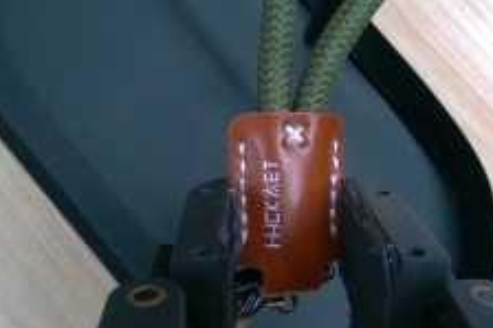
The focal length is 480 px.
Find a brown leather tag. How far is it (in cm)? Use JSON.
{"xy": [285, 144], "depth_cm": 9.4}
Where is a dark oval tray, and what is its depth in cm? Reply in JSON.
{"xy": [95, 20], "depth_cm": 23.0}
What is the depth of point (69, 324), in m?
0.215
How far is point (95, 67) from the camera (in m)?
0.228
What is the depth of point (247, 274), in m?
0.098
